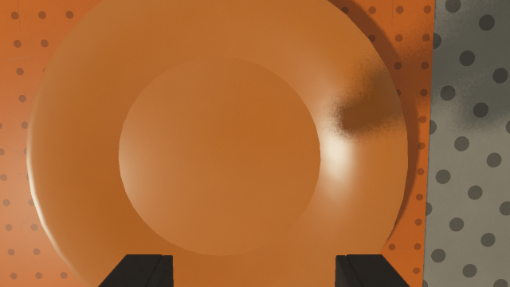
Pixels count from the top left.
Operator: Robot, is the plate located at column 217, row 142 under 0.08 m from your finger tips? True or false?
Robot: False
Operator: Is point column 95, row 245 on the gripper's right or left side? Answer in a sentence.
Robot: The lateral correction needed for point column 95, row 245 is to the left.
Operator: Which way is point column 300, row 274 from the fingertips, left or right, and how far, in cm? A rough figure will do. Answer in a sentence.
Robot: Compared with the fingertips, point column 300, row 274 sits off to the side by 2 cm right.
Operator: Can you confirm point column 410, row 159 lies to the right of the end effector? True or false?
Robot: True
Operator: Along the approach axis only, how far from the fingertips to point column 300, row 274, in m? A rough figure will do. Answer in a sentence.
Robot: The approach-axis offset between the TCP and point column 300, row 274 is 0.10 m.
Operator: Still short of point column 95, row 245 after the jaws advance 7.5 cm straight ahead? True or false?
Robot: True
